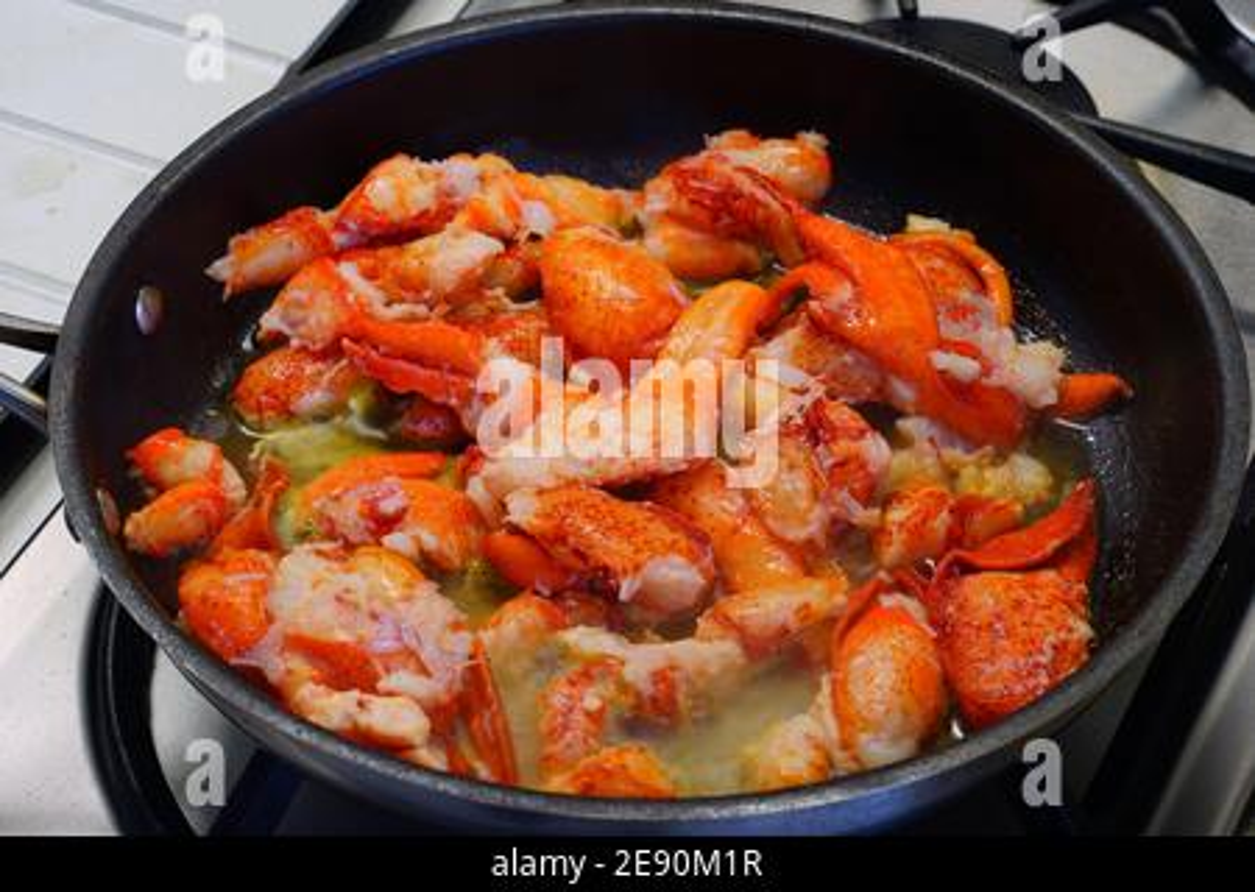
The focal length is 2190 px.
Distance of pixel (932, 363) relative to the lobster claw meat at (1016, 611)? Use cm. Reply in plain English.
=> The distance separating the lobster claw meat at (1016, 611) and pixel (932, 363) is roughly 7.1 cm.
What's the depth to the lobster claw meat at (1016, 611)? Use cm. Reply in plain English.
=> Relative to the camera, the lobster claw meat at (1016, 611) sits at a depth of 49.7 cm.
Pick the nearer of the stove burner and pixel (1119, 472). Reply in plain English.
=> Between the stove burner and pixel (1119, 472), the one closer to the camera is pixel (1119, 472).
